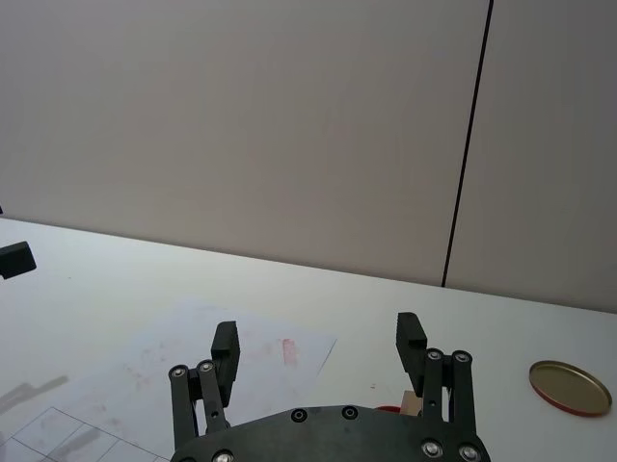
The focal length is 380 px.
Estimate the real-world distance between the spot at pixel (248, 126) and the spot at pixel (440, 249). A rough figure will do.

Roughly 32 cm.

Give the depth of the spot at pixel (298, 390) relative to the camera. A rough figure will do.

Roughly 36 cm.

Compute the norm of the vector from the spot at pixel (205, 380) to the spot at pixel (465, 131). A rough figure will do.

Roughly 43 cm.

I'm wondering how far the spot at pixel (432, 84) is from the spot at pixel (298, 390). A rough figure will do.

Roughly 37 cm.

